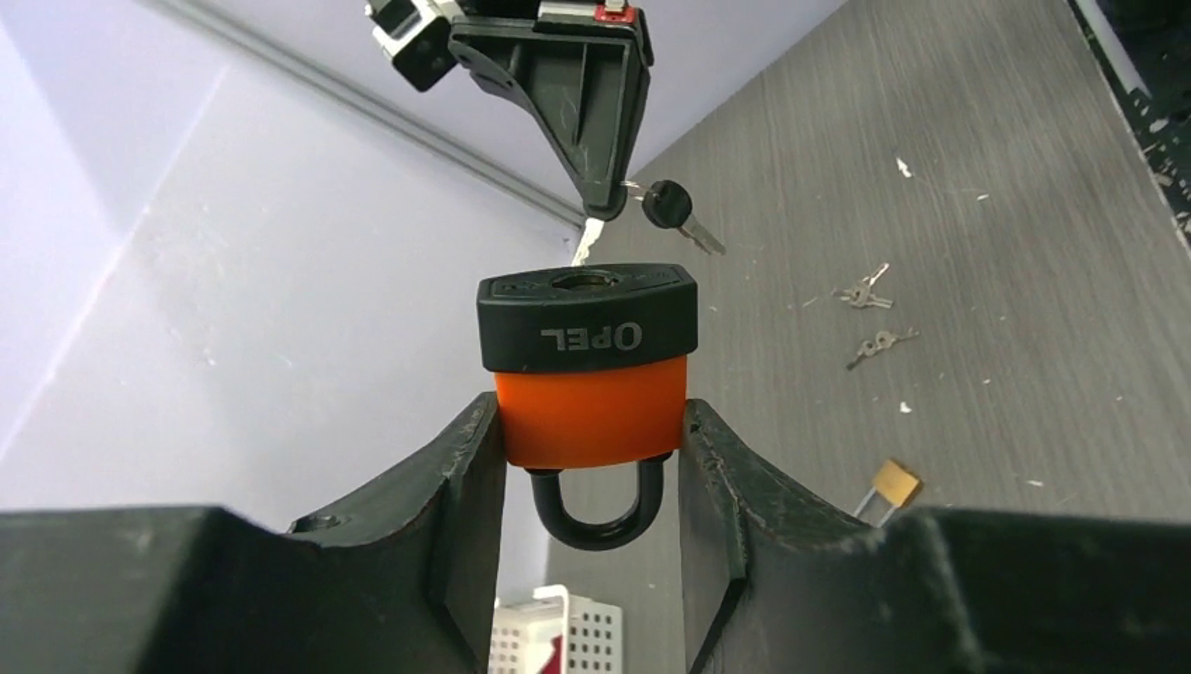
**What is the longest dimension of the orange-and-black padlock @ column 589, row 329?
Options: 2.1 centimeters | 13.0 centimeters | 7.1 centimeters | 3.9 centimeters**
7.1 centimeters

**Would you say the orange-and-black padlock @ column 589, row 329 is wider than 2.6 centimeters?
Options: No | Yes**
Yes

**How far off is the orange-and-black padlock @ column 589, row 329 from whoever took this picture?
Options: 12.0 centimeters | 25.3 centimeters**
12.0 centimeters

